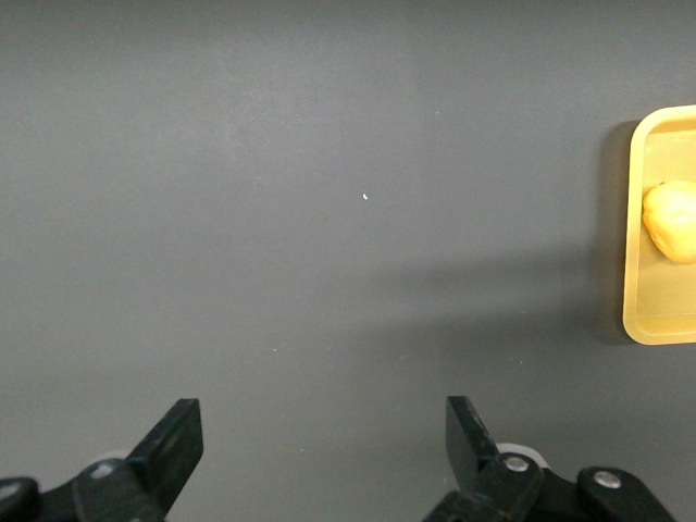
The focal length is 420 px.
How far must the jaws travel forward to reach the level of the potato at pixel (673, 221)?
Approx. 27.5 centimeters.
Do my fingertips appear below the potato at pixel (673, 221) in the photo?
Yes.
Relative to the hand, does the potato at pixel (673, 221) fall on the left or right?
Right.
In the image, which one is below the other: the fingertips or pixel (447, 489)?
Pixel (447, 489).
